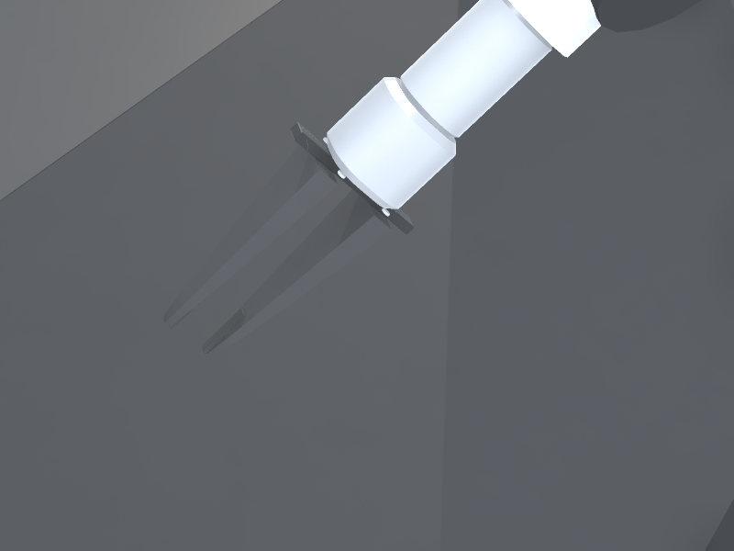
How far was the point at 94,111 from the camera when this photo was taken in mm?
2074

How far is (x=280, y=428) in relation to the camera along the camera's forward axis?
127.9 cm

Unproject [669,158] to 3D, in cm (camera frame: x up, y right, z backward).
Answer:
(8.6, 22.3, -135.9)

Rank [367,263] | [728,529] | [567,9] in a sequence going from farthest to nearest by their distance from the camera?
[367,263] > [728,529] > [567,9]

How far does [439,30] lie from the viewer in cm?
140.7

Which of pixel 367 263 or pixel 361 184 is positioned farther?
pixel 367 263

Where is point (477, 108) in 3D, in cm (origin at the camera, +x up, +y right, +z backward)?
(8.4, 5.6, -93.0)

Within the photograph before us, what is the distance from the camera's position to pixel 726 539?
3.791 ft

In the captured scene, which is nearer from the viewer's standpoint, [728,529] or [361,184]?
[361,184]

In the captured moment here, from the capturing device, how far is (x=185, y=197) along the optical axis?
1.353 meters

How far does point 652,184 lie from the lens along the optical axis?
1351 millimetres

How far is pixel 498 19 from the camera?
913mm

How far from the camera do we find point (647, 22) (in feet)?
3.041

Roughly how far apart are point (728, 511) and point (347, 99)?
436 millimetres

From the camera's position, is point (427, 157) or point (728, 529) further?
point (728, 529)

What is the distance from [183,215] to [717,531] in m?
0.445

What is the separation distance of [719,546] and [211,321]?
389 mm

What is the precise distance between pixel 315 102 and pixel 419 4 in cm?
11.7

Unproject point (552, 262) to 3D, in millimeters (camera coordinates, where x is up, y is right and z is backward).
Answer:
(10, 134, -1327)

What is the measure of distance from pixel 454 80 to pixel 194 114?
1.619 ft

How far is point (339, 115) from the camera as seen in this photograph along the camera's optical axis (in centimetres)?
137.9

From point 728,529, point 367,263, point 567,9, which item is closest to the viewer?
point 567,9

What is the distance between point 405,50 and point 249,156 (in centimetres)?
14.7
